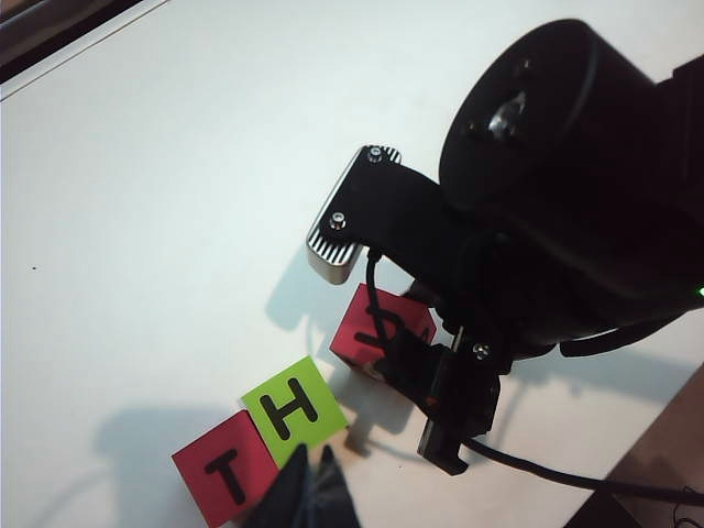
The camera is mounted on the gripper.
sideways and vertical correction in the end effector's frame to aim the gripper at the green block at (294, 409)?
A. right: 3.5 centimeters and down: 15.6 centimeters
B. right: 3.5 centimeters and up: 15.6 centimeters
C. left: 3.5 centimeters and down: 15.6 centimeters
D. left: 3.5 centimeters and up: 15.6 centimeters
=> C.
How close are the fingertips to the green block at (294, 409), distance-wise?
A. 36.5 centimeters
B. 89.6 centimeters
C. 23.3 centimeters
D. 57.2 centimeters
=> C.
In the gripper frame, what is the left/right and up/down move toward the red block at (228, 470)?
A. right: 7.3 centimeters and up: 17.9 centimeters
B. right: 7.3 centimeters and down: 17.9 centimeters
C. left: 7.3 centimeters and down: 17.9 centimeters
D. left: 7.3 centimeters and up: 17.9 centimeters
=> C.
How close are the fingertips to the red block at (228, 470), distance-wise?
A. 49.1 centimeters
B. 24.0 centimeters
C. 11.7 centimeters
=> B.
